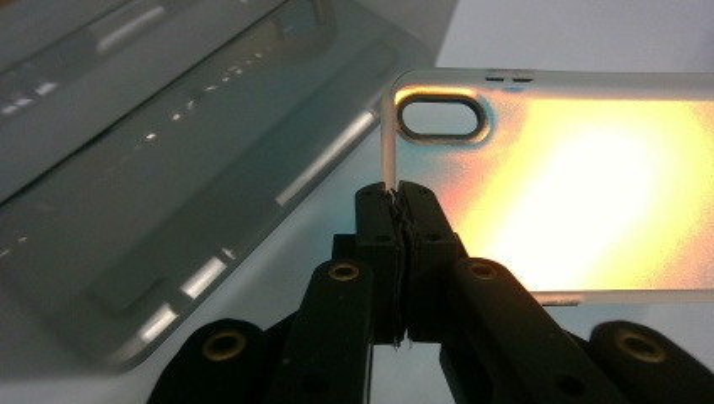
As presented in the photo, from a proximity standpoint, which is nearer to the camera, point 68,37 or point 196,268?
point 196,268

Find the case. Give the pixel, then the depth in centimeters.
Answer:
[590, 184], 10.3 centimeters

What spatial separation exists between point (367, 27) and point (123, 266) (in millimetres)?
179

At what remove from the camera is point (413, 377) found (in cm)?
14.0

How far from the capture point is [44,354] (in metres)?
0.14

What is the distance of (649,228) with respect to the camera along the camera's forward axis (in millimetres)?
101

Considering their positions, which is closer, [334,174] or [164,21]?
[334,174]

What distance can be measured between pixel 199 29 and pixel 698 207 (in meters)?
0.24

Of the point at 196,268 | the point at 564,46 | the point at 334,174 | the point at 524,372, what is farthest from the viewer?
the point at 564,46

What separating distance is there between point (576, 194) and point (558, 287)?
0.087ft

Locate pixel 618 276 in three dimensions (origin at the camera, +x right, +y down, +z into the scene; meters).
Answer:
(0.072, 0.020, 0.099)

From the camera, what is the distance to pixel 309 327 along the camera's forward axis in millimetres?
58

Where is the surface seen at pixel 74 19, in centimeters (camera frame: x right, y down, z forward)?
(-15.9, -10.3, 20.4)

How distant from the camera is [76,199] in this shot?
0.528ft

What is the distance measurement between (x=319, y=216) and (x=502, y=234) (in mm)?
86

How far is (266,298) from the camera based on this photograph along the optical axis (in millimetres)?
148

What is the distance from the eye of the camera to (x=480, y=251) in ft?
0.33

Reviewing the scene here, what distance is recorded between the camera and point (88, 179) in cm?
16.5
